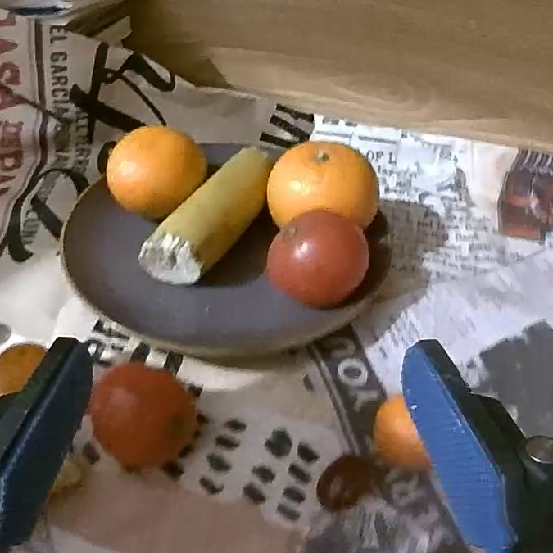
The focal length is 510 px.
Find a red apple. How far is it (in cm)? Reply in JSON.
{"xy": [317, 256], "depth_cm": 24.1}
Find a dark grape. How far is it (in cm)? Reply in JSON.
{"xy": [346, 482], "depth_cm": 18.0}
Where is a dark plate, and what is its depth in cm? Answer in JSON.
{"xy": [178, 314], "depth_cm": 25.9}
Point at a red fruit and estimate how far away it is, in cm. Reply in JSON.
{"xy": [141, 416], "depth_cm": 18.2}
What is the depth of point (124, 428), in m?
0.182
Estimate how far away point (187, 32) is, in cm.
41.7
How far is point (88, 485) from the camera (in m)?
0.188
